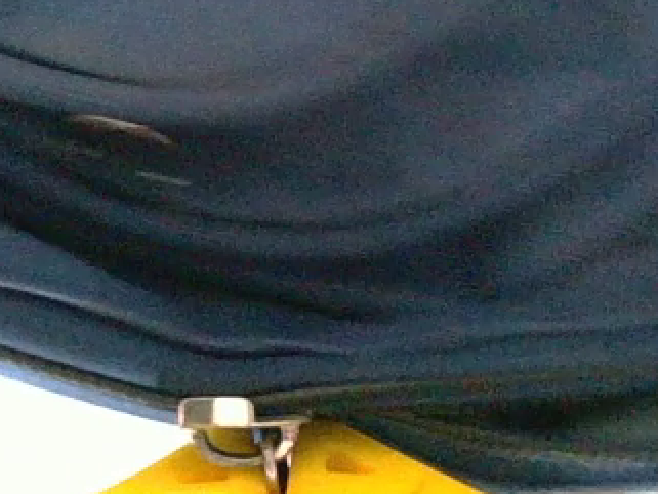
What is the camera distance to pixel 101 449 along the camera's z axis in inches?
7.10

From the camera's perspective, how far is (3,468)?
179mm

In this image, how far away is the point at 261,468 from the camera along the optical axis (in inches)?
3.27

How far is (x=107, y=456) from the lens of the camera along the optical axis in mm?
181
